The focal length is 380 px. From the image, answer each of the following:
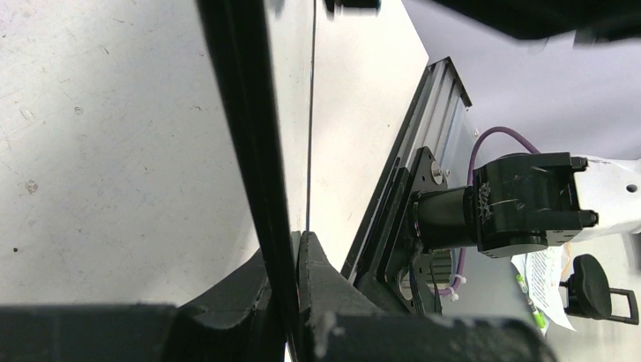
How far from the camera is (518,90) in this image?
58.7 cm

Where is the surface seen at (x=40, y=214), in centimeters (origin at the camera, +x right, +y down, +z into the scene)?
(-12.2, 1.5, 16.0)

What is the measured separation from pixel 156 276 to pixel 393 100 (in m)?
0.33

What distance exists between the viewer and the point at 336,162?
336 mm

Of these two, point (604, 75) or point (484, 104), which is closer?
point (604, 75)

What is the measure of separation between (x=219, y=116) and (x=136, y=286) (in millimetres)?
116

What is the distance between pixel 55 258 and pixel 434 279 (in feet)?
1.17

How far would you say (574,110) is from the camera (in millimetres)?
572

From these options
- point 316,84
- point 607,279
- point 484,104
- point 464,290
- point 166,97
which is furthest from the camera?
point 607,279

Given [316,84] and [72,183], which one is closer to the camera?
[72,183]

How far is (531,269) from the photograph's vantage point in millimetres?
722

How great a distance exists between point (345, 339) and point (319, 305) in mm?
48

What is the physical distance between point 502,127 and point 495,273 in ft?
0.78

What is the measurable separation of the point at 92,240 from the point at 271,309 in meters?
0.13

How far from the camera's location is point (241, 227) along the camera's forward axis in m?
0.24

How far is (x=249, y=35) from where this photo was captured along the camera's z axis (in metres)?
0.04

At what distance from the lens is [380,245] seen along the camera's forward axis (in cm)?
35.7

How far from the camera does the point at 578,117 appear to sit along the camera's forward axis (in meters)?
0.58

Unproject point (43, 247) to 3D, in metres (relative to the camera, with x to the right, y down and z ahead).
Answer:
(-0.120, 0.029, 0.159)

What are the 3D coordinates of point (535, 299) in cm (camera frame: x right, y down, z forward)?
(39.5, 21.9, 70.1)

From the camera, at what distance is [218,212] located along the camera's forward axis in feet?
0.76

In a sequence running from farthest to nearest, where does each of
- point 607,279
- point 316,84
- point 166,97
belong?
point 607,279
point 316,84
point 166,97

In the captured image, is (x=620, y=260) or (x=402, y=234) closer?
(x=402, y=234)
